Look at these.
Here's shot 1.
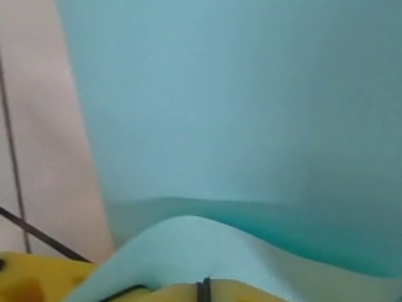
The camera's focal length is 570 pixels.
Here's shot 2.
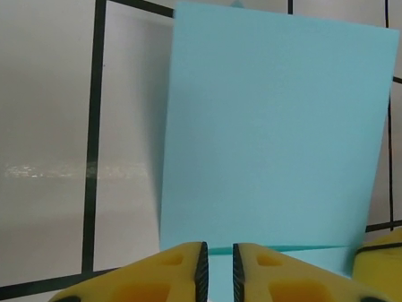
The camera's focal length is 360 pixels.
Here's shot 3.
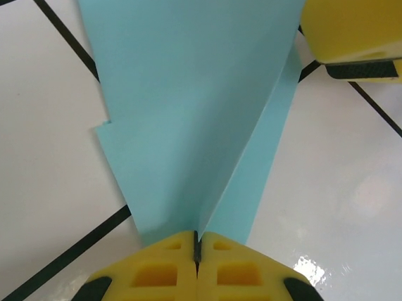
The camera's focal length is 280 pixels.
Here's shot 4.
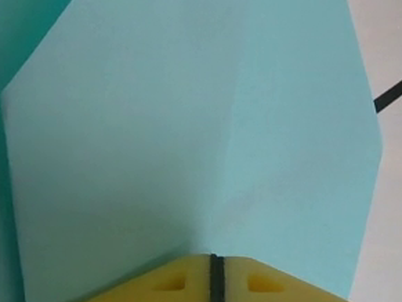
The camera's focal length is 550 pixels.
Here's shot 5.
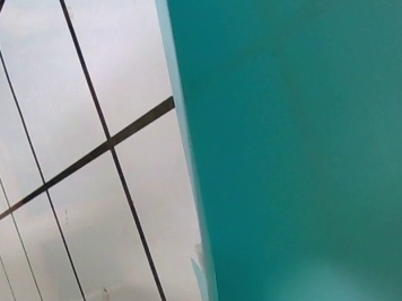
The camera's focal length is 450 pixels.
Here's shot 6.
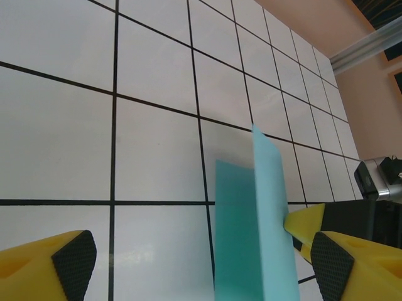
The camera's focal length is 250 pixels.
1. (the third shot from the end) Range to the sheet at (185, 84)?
That's 9.4 centimetres.
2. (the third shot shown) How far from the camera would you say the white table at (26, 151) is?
Roughly 9.5 centimetres.
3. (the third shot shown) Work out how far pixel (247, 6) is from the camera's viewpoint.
The depth is 14.0 centimetres.
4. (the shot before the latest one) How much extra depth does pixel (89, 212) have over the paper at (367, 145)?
Close to 13.2 centimetres.
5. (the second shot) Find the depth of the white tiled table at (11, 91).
Roughly 11.1 centimetres.
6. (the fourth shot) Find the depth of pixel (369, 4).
Looks like 13.8 centimetres.
